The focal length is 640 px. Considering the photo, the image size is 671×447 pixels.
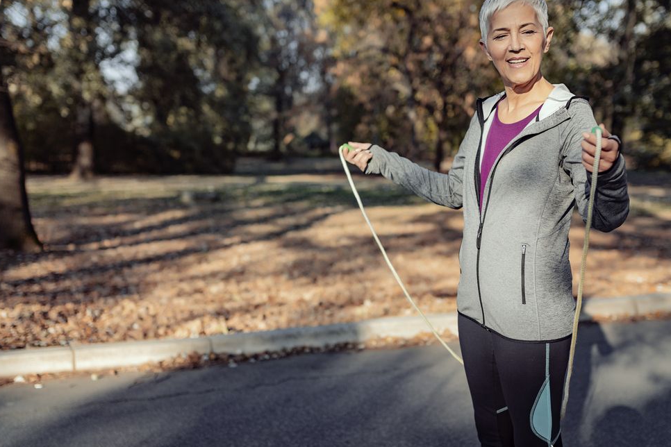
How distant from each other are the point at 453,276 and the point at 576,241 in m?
3.47

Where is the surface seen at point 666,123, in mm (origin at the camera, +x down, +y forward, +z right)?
(-3136, 19920, 10417)

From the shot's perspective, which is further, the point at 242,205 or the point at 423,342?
the point at 242,205

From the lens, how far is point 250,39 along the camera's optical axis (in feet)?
76.6

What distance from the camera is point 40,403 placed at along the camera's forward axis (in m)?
4.35

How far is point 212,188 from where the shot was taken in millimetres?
20010

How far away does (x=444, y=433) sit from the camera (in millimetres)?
3807

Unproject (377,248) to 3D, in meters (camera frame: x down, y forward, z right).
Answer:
(0.37, 9.31, 0.61)

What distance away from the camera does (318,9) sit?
22.7 metres

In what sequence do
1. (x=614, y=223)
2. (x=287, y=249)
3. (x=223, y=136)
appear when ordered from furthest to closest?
(x=223, y=136) > (x=287, y=249) > (x=614, y=223)

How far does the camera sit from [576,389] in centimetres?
440

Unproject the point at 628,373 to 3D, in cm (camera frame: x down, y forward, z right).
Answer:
(112, 471, 219)

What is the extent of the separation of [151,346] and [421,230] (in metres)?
6.63

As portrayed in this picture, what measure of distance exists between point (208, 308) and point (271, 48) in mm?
38493

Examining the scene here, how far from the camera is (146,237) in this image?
10612 millimetres

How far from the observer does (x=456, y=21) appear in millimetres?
20521

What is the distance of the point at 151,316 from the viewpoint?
20.1 ft

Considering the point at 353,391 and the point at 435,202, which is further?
the point at 353,391

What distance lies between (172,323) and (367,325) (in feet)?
5.90

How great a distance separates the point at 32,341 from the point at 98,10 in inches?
565

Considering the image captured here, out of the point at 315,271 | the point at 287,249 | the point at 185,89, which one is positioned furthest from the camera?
the point at 185,89

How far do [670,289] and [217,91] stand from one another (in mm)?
29750
